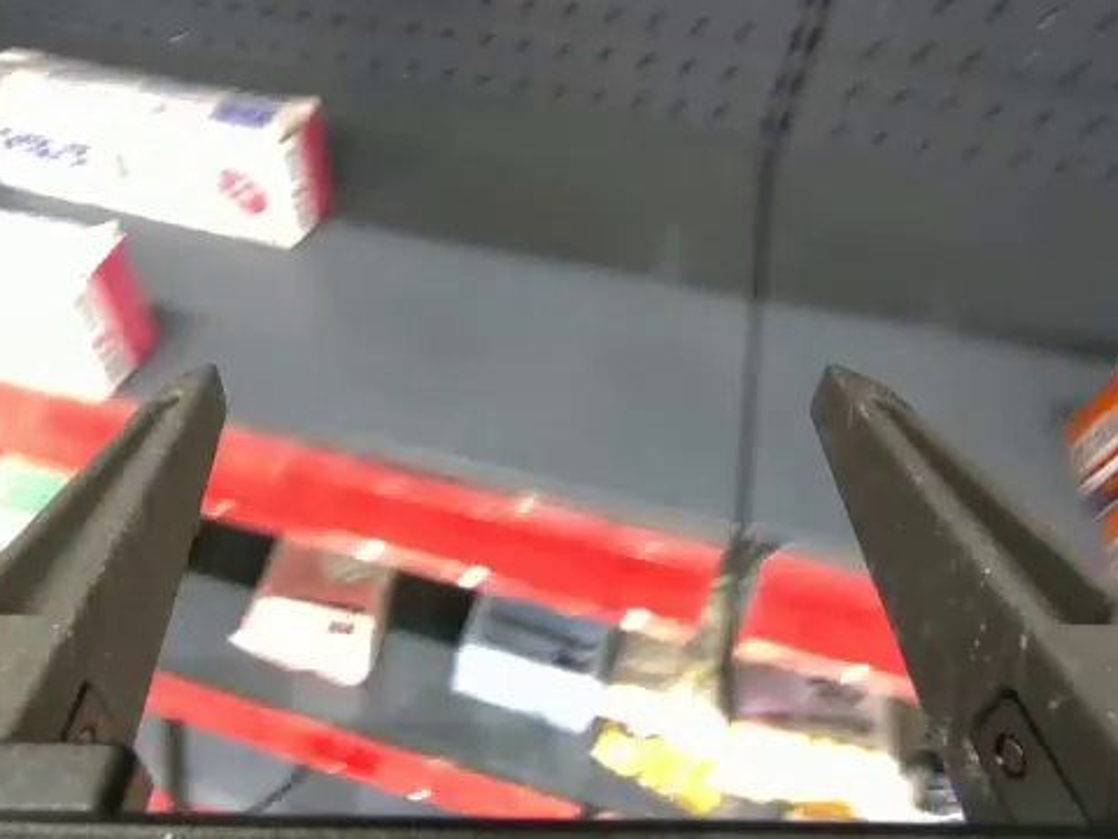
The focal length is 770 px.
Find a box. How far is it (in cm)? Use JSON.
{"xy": [192, 154], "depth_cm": 37.4}
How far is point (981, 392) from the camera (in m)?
0.341
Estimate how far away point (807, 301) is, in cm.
37.8
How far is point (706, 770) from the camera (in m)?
0.652
